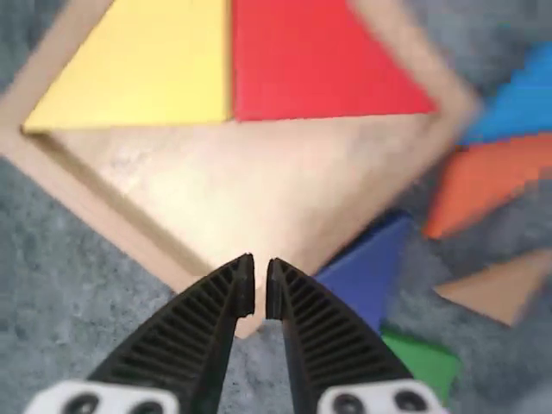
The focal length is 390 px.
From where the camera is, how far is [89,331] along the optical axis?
0.530ft

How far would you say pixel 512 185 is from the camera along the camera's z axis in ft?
0.452

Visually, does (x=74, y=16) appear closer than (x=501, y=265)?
Yes

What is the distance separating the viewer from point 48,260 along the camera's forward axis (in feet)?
0.501

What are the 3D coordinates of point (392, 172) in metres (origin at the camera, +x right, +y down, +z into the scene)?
(0.042, -0.010, 0.136)

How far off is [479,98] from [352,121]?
0.046 meters

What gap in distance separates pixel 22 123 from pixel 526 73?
0.166 metres

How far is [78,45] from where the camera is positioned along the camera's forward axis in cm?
12.1

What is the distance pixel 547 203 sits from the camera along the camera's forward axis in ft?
0.482

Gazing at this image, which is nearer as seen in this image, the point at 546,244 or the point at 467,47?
the point at 467,47

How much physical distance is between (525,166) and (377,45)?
0.221 ft

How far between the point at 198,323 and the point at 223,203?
0.055m

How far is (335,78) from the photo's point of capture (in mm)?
124

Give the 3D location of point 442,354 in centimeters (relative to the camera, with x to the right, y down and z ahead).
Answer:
(6.9, 6.1, 15.8)

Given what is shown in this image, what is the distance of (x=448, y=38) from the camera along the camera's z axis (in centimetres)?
13.1

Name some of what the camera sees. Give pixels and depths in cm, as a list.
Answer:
- bare floor (223, 181): 14.1 cm
- yellow triangle (147, 73): 12.4 cm

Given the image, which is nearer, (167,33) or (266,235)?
(167,33)

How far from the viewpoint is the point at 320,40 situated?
12.0cm
